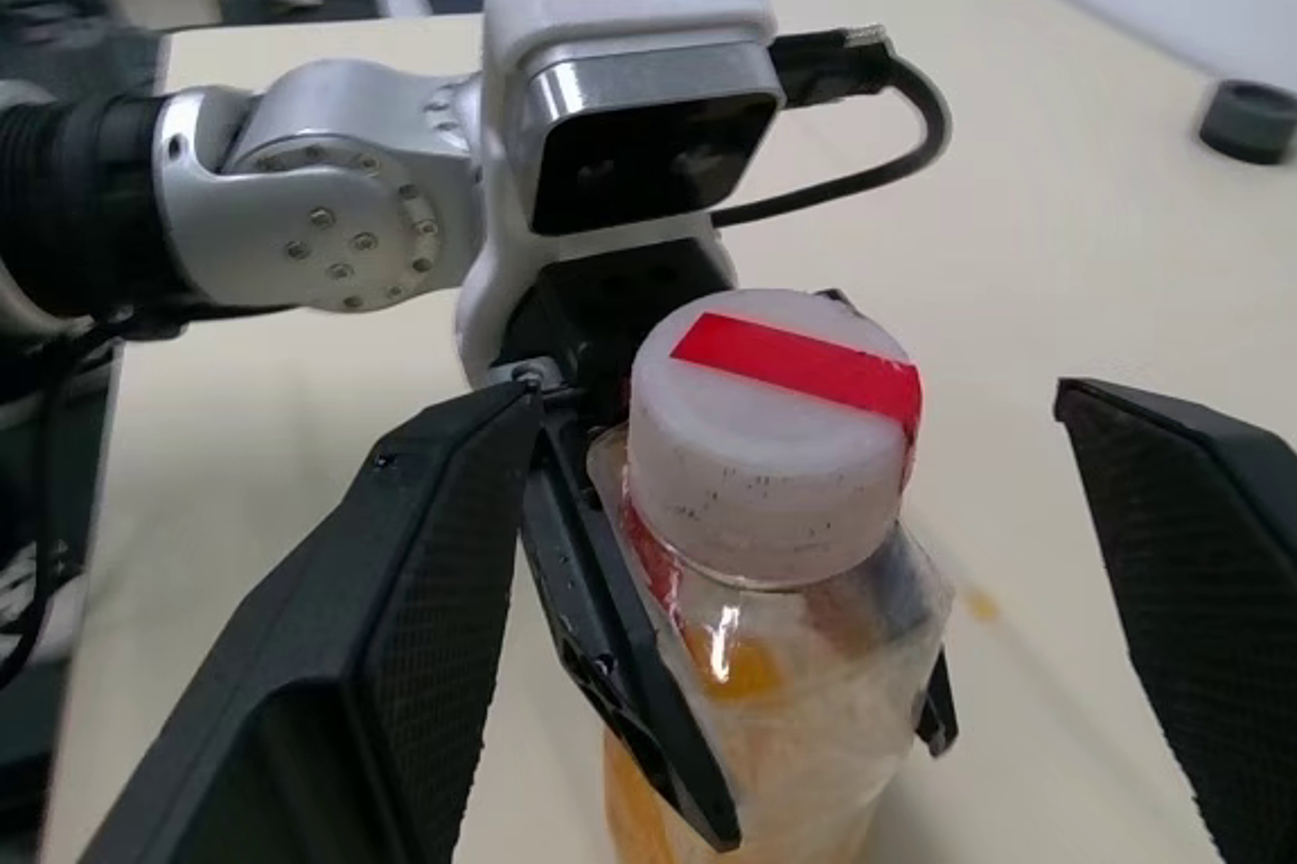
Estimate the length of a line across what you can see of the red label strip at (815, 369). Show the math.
Physical size ~ 3.3 cm
Edge pixels: (692, 323), (919, 408)
Apparent size = sqrt((919 - 692)**2 + (408 - 323)**2) = 242 px
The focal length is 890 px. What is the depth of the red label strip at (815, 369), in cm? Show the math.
Distance from the camera = focal length * physical size / apparent size = 890 * 3.3 / 242 = 12.1 cm
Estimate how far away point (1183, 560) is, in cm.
7.9
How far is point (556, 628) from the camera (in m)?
0.129
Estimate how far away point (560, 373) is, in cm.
16.9
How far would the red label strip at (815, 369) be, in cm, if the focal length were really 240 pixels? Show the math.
Distance from the camera = focal length * physical size / apparent size = 240 * 3.3 / 242 = 3.3 cm
